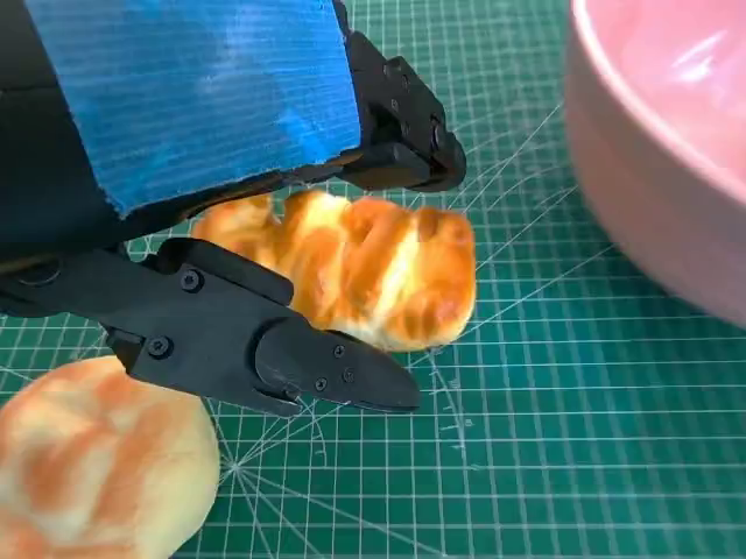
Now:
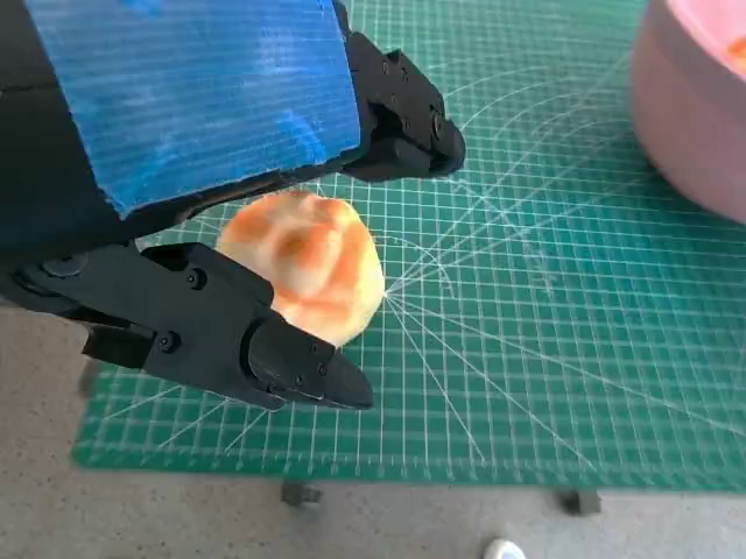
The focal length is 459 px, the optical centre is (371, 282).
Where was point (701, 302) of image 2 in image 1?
[692, 445]
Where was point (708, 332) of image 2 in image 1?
[701, 498]
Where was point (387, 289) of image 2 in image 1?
[240, 459]
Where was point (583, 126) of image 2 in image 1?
[530, 176]
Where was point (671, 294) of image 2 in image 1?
[646, 435]
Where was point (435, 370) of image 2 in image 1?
out of view
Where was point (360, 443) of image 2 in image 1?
out of view
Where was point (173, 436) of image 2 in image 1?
out of view
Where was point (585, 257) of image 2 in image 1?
[521, 386]
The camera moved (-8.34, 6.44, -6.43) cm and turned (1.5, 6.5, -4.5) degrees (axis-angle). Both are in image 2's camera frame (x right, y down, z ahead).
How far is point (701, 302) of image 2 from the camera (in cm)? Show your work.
Same point in image 1: (692, 445)
Lens distortion: small
Without the rotation = (692, 445) rotated by (-1.5, -6.5, 4.5) degrees = (610, 469)
Shift in y = 469 - 302 = 167 px
Pixels from centre = 469 - 282 = 187 px
Depth = (focal length * move down - pixels from centre * move ahead) / shift = (459 * 6.44 - 187 * (-6.43)) / 167 = (2955.96 - (-1202.41)) / 167 = 4158.37 / 167 = 24.9 cm
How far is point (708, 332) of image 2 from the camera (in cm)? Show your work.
Same point in image 1: (701, 498)
Lens distortion: small
Without the rotation = (701, 498) rotated by (-1.5, -6.5, 4.5) degrees = (614, 519)
Shift in y = 519 - 332 = 187 px
Pixels from centre = 519 - 282 = 237 px
Depth = (focal length * move down - pixels from centre * move ahead) / shift = (459 * 6.44 - 237 * (-6.43)) / 187 = (2955.96 - (-1523.91)) / 187 = 4479.87 / 187 = 24.0 cm
